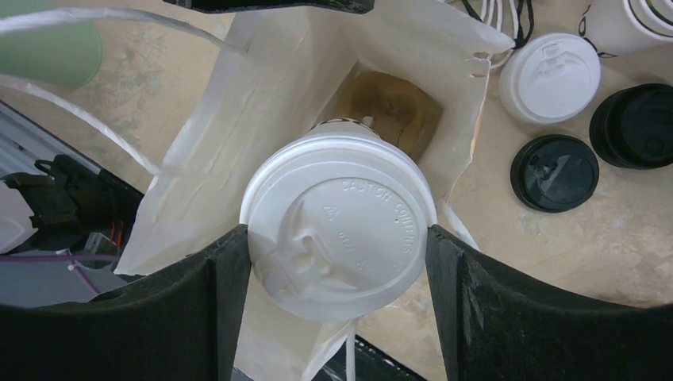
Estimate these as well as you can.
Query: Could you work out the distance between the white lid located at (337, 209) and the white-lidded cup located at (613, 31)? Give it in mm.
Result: 338
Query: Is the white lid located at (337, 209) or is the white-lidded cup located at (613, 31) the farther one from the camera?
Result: white-lidded cup
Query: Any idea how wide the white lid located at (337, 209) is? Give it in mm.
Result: 82
